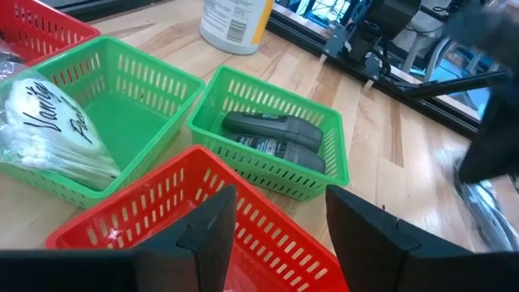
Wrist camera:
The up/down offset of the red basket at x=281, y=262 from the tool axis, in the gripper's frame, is 10 cm down.
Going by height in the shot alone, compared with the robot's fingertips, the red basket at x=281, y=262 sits lower.
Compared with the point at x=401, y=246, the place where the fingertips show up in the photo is higher.
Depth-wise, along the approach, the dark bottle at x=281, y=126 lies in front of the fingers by 18 cm.
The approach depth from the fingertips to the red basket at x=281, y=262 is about 7 cm.
